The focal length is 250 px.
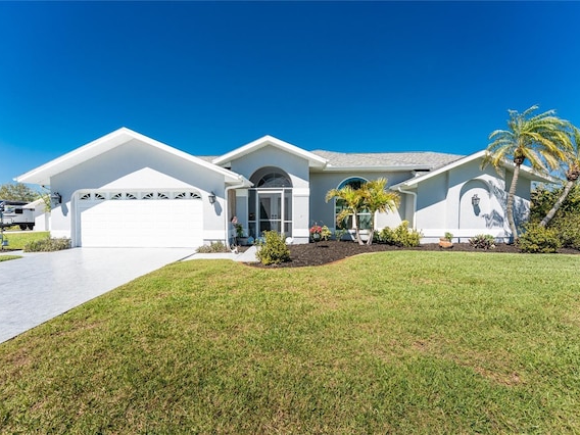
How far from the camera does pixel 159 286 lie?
20.4 ft

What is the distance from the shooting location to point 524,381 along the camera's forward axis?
3.11 metres

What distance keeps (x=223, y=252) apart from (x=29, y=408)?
8.98 m

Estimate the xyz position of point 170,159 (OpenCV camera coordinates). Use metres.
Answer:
(-5.80, -2.77, 11.89)

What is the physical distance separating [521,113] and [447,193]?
4.60 meters

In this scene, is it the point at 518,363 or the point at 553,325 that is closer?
the point at 518,363

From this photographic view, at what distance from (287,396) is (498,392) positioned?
2348 millimetres

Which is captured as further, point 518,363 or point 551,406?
point 518,363

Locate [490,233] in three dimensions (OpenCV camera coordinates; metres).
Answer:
(10.92, 0.86, 14.27)

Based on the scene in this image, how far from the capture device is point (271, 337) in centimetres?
389

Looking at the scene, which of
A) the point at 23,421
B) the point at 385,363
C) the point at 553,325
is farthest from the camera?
the point at 553,325

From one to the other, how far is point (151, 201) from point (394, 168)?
530 inches

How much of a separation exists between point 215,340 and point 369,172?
13.7 meters

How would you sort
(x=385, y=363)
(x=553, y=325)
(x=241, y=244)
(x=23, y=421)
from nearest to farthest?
1. (x=23, y=421)
2. (x=385, y=363)
3. (x=553, y=325)
4. (x=241, y=244)

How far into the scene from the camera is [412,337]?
397cm

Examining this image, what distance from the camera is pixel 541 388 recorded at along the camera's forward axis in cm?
301

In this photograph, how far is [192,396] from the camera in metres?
2.68

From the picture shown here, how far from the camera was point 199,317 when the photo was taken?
15.0 feet

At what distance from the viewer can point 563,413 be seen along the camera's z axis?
267cm

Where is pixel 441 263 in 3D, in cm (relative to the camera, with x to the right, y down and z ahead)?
(483, 149, 830)

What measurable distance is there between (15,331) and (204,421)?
13.2 feet

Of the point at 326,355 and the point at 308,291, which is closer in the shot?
the point at 326,355

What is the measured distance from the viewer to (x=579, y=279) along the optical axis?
22.1ft
